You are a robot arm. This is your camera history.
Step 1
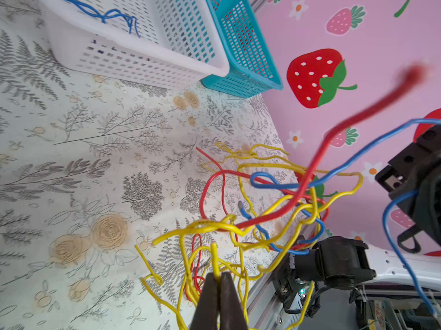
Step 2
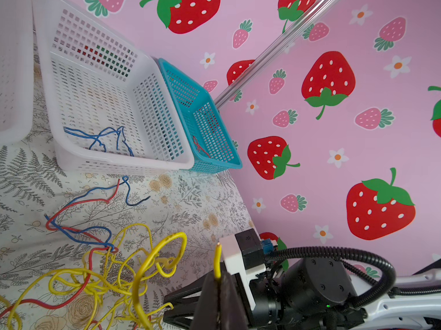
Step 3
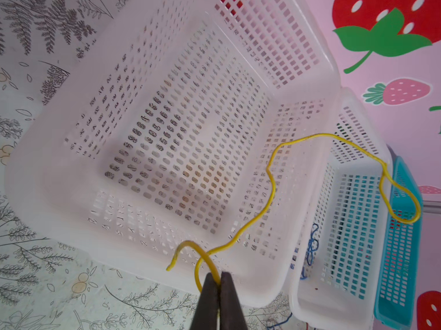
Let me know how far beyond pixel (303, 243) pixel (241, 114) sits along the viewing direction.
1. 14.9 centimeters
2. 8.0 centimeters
2.

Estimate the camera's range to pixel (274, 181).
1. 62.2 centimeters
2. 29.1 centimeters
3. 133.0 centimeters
2.

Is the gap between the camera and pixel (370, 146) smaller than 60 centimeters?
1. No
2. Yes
2.

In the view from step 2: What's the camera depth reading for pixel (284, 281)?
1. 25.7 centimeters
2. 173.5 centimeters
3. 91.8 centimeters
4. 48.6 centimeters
1.

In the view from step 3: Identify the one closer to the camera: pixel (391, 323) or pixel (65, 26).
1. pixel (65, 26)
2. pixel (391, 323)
1.

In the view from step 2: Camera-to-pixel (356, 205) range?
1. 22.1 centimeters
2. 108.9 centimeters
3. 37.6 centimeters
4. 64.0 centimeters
4.

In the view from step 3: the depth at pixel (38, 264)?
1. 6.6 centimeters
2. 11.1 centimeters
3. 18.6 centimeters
3.

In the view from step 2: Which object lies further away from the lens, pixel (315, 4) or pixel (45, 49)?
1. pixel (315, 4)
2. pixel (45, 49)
1.

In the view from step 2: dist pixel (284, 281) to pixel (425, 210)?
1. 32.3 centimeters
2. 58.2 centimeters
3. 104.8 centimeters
2.

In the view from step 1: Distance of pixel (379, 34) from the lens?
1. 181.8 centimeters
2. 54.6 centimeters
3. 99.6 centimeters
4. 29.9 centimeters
2.

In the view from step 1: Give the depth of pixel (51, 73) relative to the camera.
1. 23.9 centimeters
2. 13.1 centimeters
1.

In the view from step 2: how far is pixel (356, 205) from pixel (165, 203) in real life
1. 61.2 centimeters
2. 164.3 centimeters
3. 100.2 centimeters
1.

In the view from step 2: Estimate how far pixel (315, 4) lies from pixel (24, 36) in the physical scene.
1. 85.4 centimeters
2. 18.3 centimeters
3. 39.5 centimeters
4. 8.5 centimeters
1.

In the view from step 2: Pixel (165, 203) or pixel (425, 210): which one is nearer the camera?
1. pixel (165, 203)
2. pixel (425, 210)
1.

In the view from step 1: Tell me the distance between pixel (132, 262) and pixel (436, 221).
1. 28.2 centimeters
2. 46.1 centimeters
1.

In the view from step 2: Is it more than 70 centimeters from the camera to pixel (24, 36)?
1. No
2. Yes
1.

